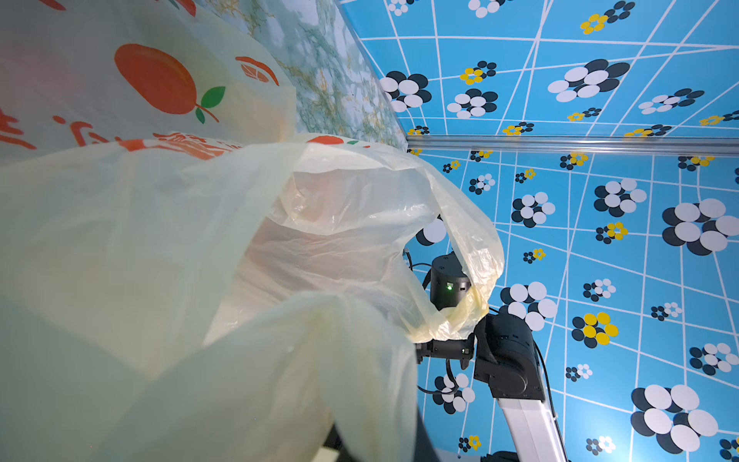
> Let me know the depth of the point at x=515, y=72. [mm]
589 millimetres.
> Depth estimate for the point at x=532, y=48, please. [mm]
522 millimetres.
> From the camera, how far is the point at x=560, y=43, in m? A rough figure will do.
0.50 metres.
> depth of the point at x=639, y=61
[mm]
503 millimetres.
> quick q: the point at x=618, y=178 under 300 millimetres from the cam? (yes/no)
No.
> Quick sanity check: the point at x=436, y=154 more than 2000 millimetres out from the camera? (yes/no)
No.
